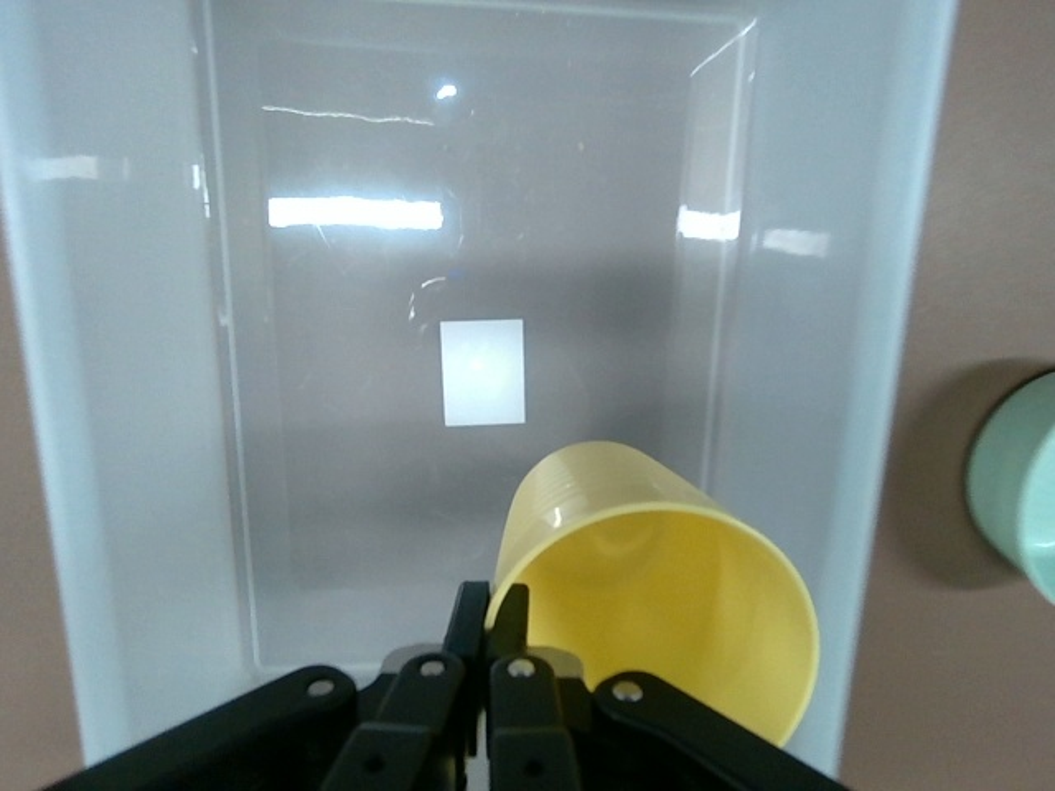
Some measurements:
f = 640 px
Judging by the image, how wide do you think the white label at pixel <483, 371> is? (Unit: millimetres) Approx. 37 millimetres
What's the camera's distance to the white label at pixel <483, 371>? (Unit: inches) Approx. 11 inches
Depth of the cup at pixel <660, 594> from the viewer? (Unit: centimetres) Approx. 22 centimetres
